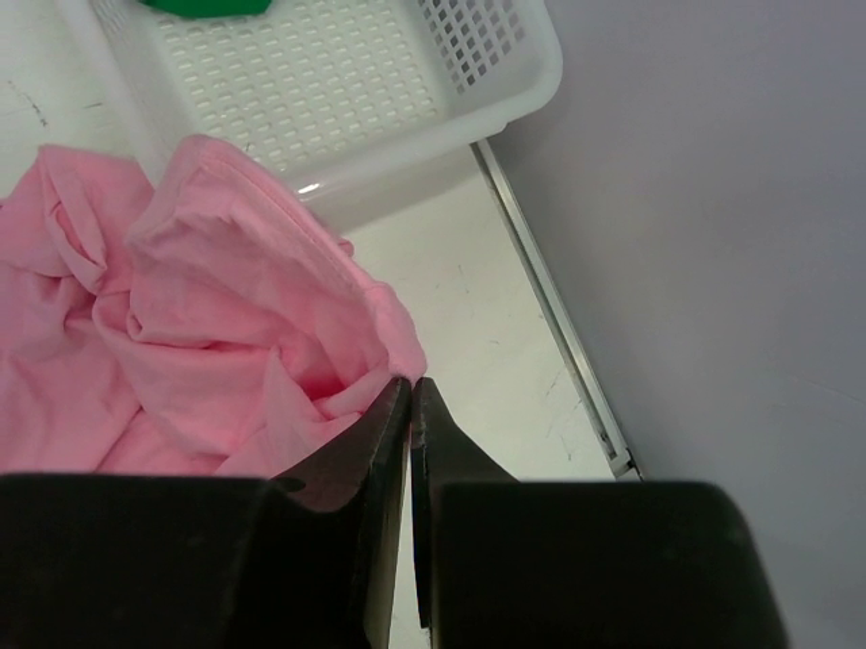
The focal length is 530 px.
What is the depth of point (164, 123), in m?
0.309
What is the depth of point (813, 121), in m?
0.257
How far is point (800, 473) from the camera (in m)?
0.362
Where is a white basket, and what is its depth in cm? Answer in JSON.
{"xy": [341, 93], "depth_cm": 39.8}
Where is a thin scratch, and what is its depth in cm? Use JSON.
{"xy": [22, 95], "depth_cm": 33.3}
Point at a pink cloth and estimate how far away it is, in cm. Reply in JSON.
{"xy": [191, 330], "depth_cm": 28.5}
